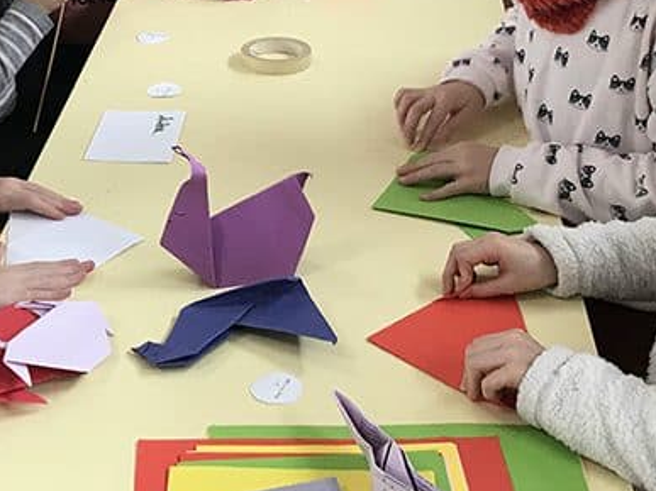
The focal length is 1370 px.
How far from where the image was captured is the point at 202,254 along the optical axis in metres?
1.32

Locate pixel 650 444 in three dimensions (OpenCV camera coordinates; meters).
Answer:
(0.25, 0.15, 1.10)

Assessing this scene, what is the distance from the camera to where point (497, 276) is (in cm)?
135

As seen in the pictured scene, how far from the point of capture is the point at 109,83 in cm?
176

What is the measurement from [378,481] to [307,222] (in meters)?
0.37

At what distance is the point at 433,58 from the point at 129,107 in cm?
43

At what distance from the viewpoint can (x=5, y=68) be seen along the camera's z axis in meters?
1.96

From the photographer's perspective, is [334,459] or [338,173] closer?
[334,459]

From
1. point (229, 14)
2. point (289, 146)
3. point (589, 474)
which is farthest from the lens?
point (229, 14)

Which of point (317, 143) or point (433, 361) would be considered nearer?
point (433, 361)

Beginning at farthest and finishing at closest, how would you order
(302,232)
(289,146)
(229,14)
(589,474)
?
(229,14)
(289,146)
(302,232)
(589,474)

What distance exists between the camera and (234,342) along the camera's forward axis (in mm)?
1249

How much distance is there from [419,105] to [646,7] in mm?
280

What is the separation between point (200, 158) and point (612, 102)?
0.47 m

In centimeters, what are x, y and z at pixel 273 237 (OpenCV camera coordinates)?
(-5, -1, 133)

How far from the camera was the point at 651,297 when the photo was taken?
1404mm

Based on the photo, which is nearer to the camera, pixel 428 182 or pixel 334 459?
pixel 334 459

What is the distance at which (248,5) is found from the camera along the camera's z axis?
204 cm

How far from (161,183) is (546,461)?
587 mm

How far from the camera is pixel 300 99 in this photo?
1734 mm

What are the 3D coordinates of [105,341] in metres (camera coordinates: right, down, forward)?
(-0.20, 0.09, 1.23)

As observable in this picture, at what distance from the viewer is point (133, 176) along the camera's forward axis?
154 centimetres

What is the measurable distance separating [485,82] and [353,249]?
0.41 meters
